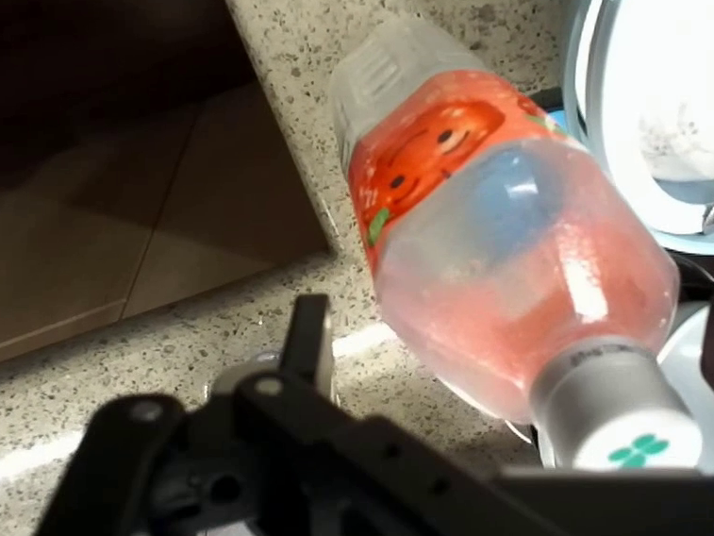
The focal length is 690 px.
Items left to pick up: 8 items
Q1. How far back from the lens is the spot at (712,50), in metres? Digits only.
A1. 0.383

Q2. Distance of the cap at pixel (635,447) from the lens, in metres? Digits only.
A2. 0.143

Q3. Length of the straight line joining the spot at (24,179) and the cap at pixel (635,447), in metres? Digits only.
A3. 1.118

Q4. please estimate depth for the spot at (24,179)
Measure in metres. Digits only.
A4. 1.090

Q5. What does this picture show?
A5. A clear plastic bottle with a red smiling-face label and a grey-white cap lies on a speckled surface near some white round items, with part of a black gripper in the foreground.

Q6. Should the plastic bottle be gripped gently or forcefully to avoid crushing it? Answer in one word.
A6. Gently

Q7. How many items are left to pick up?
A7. There are 8 items left to pick up.

